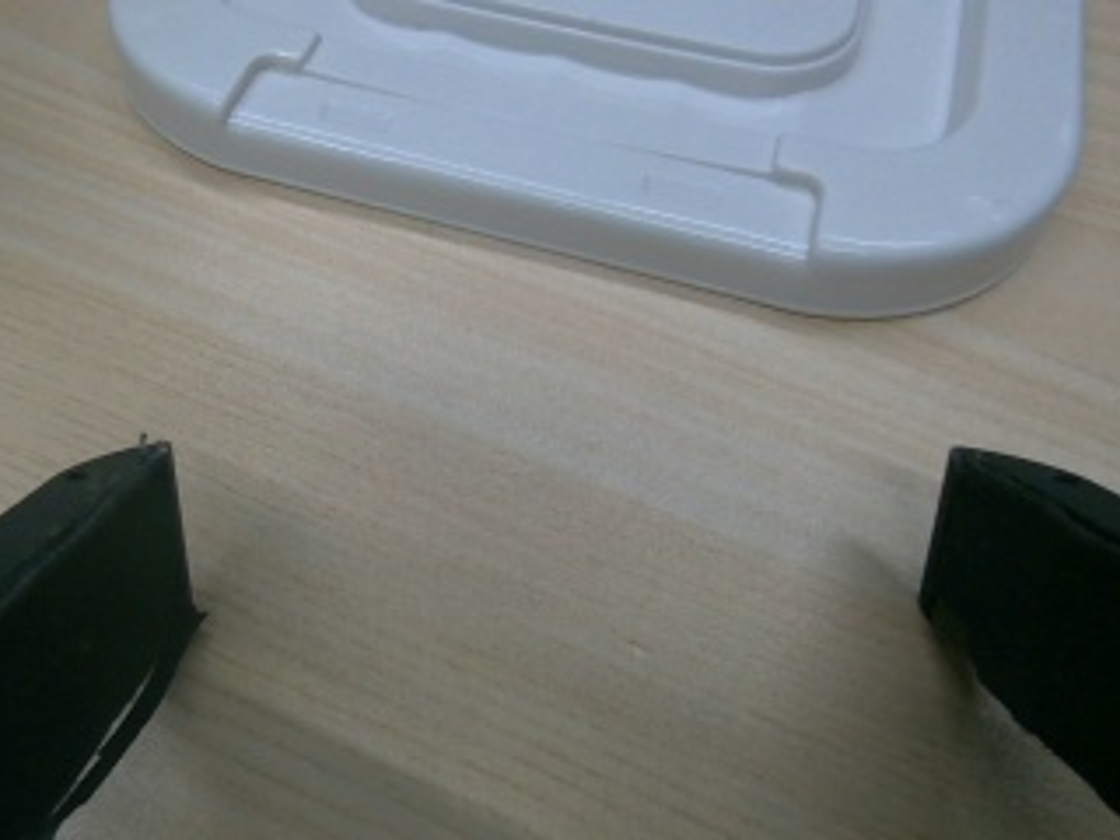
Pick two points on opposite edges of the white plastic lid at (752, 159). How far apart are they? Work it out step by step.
Real size ≈ 13.8 cm
Endpoints: (204, 159), (1076, 159)
Size in pixels = 1076 - 204 = 872 px
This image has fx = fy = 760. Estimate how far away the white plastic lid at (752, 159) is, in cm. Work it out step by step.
Depth = focal length · real size / size in pixels = 760 · 13.8 / 872 = 12.0 cm
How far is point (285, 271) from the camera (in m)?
0.121
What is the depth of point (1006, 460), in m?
0.076
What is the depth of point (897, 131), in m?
0.126
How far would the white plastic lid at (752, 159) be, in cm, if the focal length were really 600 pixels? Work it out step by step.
Depth = focal length · real size / size in pixels = 600 · 13.8 / 872 = 9.5 cm
